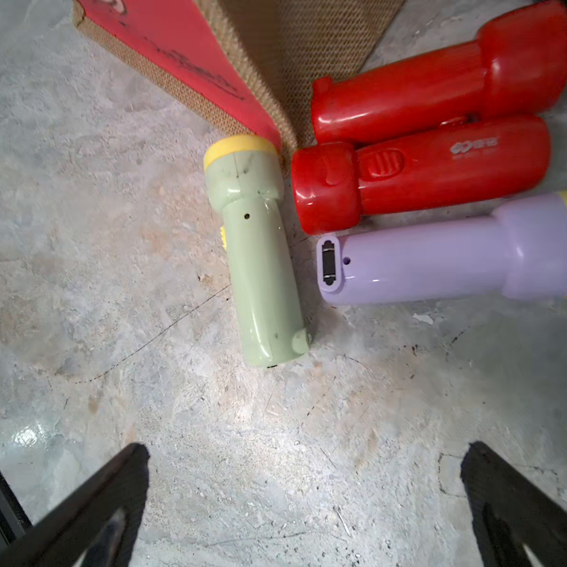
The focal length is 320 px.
the red flashlight at pixel column 499, row 75 left/right from fingers: Right 4 inches.
forward reach from fingertips to the red flashlight at pixel column 499, row 75: 5 inches.
